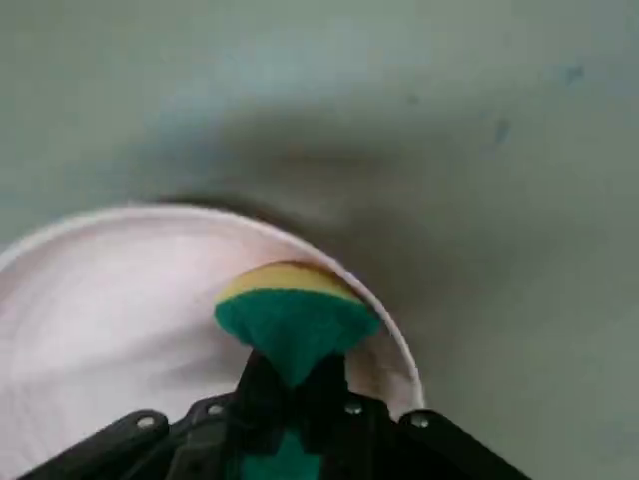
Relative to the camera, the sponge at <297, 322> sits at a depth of 133 mm.
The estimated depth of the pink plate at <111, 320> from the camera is 165 mm.
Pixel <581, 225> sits 161 mm from the camera.
